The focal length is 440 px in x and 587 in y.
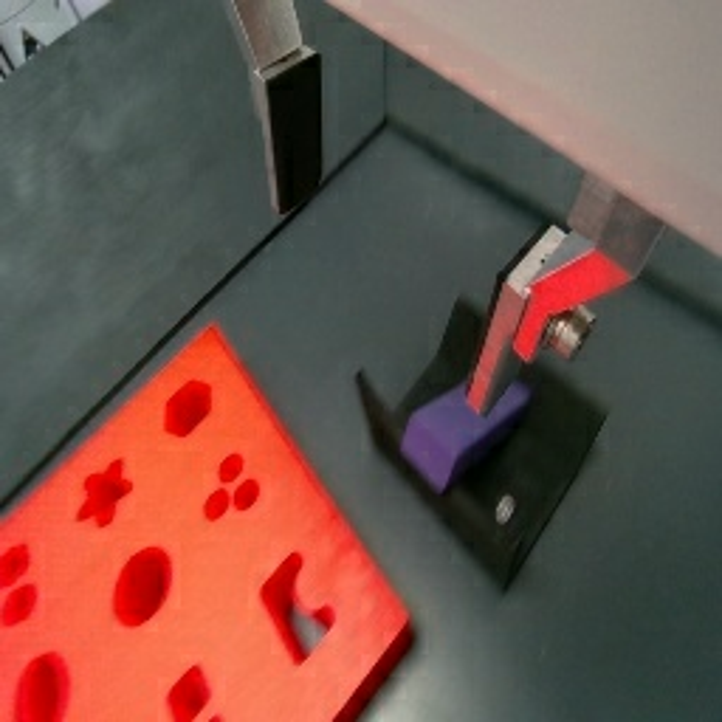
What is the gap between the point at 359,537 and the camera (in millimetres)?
313

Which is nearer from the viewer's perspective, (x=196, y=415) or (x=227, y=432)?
(x=227, y=432)

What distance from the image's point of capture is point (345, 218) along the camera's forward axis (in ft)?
1.495

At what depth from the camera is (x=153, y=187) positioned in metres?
0.413

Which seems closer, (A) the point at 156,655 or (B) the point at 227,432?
(A) the point at 156,655

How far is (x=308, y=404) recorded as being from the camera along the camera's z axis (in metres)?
0.368

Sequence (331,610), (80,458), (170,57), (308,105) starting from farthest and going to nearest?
(170,57) → (80,458) → (331,610) → (308,105)

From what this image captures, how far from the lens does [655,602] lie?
0.262m

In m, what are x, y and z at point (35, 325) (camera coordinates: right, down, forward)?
(-0.278, -0.025, 0.384)

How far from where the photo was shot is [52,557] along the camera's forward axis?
0.296m

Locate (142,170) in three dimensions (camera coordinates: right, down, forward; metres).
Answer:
(-0.196, -0.135, 0.408)

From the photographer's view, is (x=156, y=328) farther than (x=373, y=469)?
Yes

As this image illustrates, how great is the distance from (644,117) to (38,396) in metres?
0.457

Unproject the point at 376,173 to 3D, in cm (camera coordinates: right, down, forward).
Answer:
(2.6, -15.4, 47.5)

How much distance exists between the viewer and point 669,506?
11.14 inches

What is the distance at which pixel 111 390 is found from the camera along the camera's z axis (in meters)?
0.410

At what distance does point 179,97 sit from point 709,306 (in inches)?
18.43

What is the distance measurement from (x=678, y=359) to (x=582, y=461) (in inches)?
4.20

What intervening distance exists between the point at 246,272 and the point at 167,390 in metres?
0.145

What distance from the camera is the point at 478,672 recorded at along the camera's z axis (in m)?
0.265

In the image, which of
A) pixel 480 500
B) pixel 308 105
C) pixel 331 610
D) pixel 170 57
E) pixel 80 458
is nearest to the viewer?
pixel 308 105

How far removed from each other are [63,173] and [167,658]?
32.3cm
